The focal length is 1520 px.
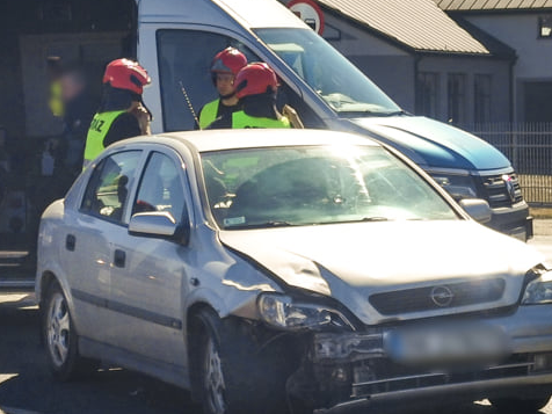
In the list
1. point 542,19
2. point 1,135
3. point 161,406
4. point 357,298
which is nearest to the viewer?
point 357,298

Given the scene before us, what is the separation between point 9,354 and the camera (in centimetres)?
1115

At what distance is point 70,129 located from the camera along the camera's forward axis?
13.7 metres

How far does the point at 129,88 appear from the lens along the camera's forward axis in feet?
38.6

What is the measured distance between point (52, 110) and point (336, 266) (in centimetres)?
863

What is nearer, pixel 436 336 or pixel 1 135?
pixel 436 336

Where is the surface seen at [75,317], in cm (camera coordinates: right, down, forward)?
(-126, 70, 966)

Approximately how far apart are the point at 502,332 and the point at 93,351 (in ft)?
10.1

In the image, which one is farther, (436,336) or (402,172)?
(402,172)

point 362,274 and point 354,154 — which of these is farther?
point 354,154

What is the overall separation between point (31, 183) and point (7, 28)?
5.83ft

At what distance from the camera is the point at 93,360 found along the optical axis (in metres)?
9.65

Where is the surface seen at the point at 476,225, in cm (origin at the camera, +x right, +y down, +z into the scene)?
(112, 10, 847)

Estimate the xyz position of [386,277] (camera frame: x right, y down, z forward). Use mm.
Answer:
(533, 340, 7300)

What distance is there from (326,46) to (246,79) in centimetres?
229

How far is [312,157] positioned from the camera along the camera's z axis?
8853 millimetres

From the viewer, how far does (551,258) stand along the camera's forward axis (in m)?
19.2

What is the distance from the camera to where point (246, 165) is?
869 centimetres

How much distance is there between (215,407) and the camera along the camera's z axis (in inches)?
301

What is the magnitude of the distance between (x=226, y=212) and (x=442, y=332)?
63.0 inches

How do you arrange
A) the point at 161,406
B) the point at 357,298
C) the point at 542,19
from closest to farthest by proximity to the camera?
1. the point at 357,298
2. the point at 161,406
3. the point at 542,19

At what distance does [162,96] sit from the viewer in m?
12.9

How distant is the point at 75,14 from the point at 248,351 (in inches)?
290
